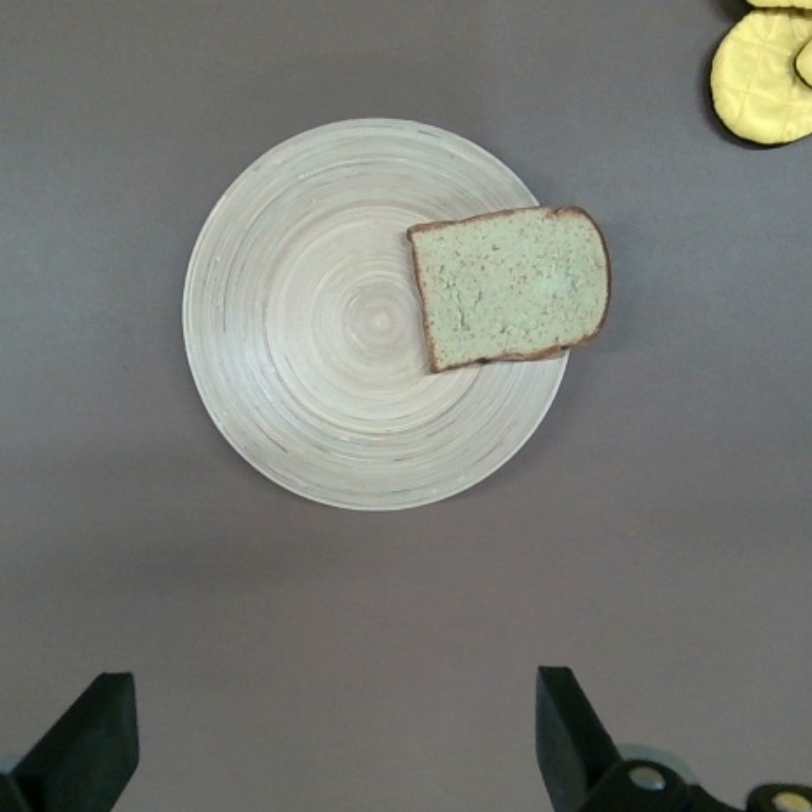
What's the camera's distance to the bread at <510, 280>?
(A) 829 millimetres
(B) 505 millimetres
(B)
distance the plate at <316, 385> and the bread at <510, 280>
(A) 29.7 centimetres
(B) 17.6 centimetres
(B)
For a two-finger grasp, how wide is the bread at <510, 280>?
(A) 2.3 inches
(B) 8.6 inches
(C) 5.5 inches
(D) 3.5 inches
(C)
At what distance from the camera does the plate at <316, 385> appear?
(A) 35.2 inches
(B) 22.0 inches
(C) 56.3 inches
(B)
